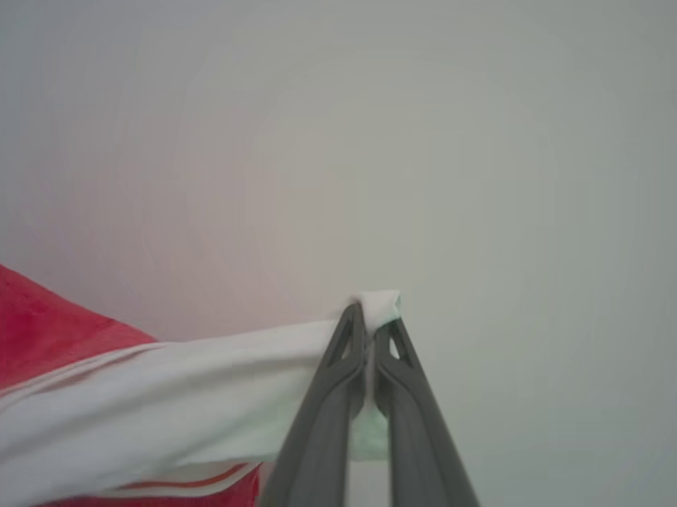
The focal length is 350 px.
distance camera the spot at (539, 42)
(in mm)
Approximately 188mm.
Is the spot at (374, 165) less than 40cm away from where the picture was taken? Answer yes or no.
yes
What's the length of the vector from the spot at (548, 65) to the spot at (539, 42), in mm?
Roughly 14mm in a straight line.
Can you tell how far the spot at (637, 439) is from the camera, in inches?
Roughly 7in.
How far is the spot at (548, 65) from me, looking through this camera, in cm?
Somewhere near 19cm.
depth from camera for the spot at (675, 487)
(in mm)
It's about 177mm away.
